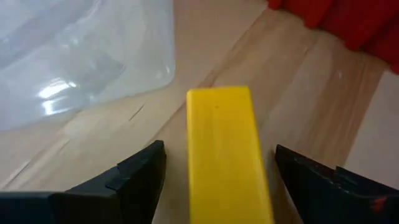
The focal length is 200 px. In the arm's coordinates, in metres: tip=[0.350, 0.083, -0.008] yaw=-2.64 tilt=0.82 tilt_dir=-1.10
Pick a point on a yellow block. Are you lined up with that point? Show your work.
Yellow block: pixel (227, 155)
Going straight down, the gripper lands at: (220, 149)
Offset right in the picture ≈ 0.000 m
Offset up in the picture ≈ -0.011 m
Picture right, in the arm's axes = (cos(yaw), sin(yaw)) = (cos(-2.64), sin(-2.64)) = (-0.877, -0.481)
Picture up, in the arm's axes = (-sin(yaw), cos(yaw)) = (0.481, -0.877)
Move = offset right · picture right + offset up · picture up = 0.000 · (-0.877, -0.481) + (-0.011) · (0.481, -0.877) = (-0.005, 0.010) m
Target = tip + move = (0.350, 0.083) + (-0.005, 0.010) = (0.345, 0.093) m
Distance to move = √((-0.005)² + 0.010²) = 0.011 m
Lined up (within 0.02 m)? 0.011 < 0.02, so yes
